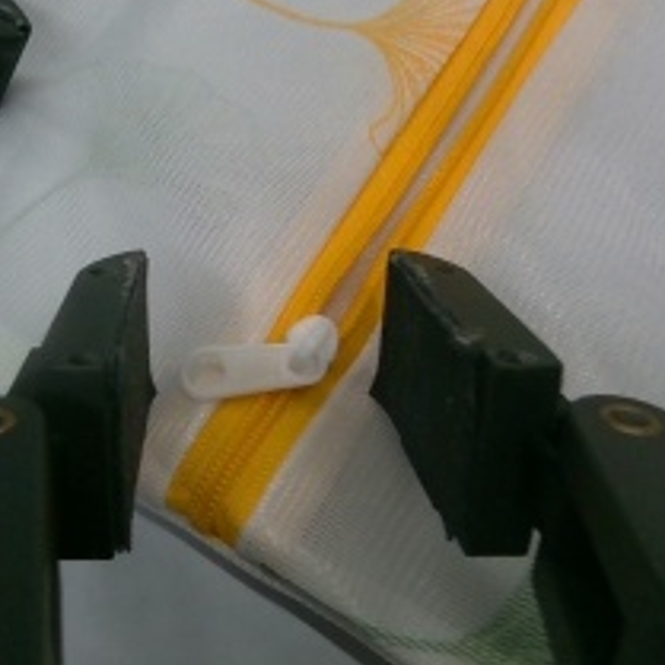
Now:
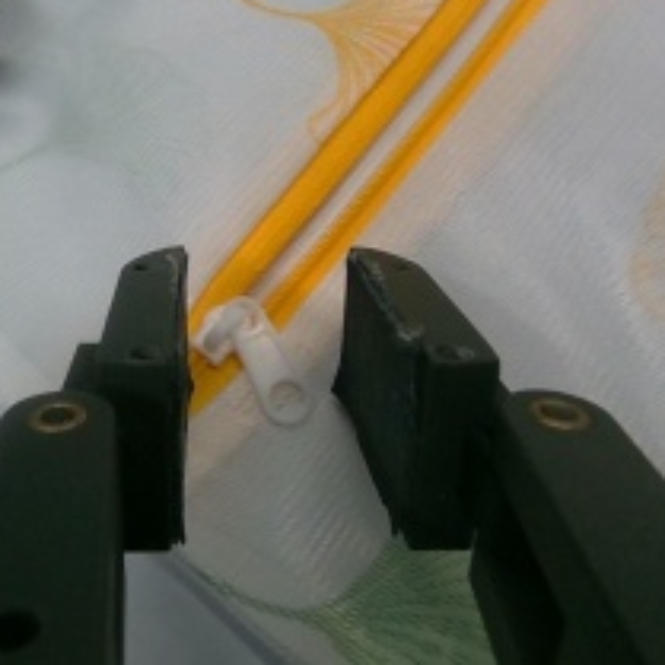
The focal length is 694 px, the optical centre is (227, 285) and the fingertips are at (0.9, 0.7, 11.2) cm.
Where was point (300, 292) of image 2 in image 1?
[376, 303]
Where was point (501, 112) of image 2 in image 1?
[554, 113]
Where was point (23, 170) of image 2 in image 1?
[61, 194]
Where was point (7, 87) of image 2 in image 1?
[35, 108]
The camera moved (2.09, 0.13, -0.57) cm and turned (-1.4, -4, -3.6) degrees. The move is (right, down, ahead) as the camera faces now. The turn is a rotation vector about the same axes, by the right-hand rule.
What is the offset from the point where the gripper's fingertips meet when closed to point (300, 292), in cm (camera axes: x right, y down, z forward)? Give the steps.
Same point in image 1: (376, 303)
Lens distortion: small
With the camera's turn undone = (376, 303) rotated by (1.4, 4, 3.6) degrees = (426, 297)
Parallax in x = 426 − 300 = 126 px
Pixels from centre = 426 − 227 = 199 px
Depth = (focal length × move right − pixels from centre × move ahead) / parallax = (694 × 2.09 − 199 × (-0.57)) / 126 = (1450.46 − (-113.43)) / 126 = 1563.89 / 126 = 12.4 cm
Right of the camera = (x − centre x) × depth / focal length = (300 − 227) × 12.4 / 694 = 1.3 cm
Down from the camera = (y − centre y) × depth / focal length = (292 − 285) × 12.4 / 694 = 0.1 cm
Offset = (right, down, depth) − fingertips = (1.3, 0.1, 12.4) − (0.9, 0.7, 11.2) = (0.4, -0.6, 1.2) cm
Between the fingers? maybe
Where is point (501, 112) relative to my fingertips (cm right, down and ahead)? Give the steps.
Same point in image 1: (554, 113)
Lens distortion: small
With the camera's turn undone = (554, 113) rotated by (1.4, 4, 3.6) degrees = (629, 112)
Parallax in x = 629 − 501 = 128 px
Pixels from centre = 629 − 227 = 402 px
Depth = (focal length × move right − pixels from centre × move ahead) / parallax = (694 × 2.09 − 402 × (-0.57)) / 128 = (1450.46 − (-229.14)) / 128 = 1679.6 / 128 = 13.1 cm
Right of the camera = (x − centre x) × depth / focal length = (501 − 227) × 13.1 / 694 = 5.2 cm
Down from the camera = (y − centre y) × depth / focal length = (112 − 285) × 13.1 / 694 = -3.3 cm
Offset = (right, down, depth) − fingertips = (5.2, -3.3, 13.1) − (0.9, 0.7, 11.2) = (4.3, -4.0, 1.9) cm
Between the fingers? no
